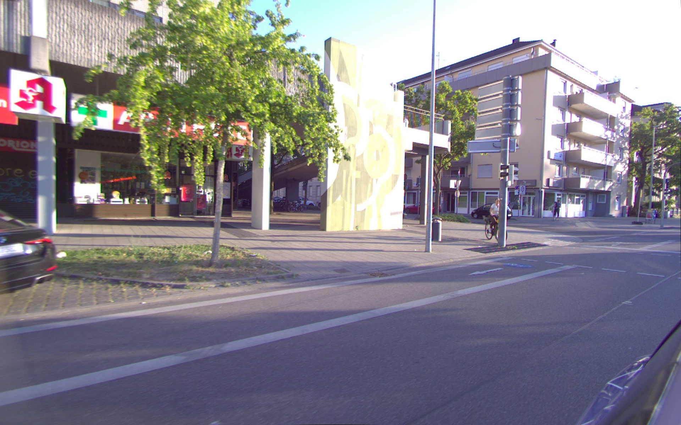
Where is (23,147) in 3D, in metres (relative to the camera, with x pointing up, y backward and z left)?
(2.41, -14.43, 12.79)

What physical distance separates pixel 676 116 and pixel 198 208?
5182 cm

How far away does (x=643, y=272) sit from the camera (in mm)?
8213

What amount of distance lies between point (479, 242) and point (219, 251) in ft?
32.2

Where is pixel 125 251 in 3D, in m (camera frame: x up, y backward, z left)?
(-1.03, -8.74, 5.23)

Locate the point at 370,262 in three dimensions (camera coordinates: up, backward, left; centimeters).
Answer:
(-133, -898, -87)

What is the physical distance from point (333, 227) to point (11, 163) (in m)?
13.5

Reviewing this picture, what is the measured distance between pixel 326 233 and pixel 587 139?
3856 cm

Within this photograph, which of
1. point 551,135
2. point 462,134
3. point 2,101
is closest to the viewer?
point 2,101

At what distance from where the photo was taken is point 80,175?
15.8 meters

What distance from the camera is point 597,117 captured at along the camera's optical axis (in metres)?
39.9

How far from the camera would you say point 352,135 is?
637 inches

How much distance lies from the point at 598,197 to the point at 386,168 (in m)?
37.6

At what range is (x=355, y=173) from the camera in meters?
16.3

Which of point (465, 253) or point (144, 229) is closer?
point (465, 253)

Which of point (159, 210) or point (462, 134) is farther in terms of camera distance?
point (462, 134)

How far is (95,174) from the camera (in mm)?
16871

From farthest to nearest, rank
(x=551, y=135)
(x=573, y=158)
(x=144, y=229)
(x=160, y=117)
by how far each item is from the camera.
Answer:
(x=573, y=158), (x=551, y=135), (x=144, y=229), (x=160, y=117)

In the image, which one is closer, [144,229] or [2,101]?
[2,101]

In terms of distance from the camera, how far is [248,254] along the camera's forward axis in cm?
923

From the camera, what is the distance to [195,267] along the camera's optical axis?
23.7 feet

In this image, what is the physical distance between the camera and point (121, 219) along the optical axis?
16.2m

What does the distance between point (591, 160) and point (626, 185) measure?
9452 mm
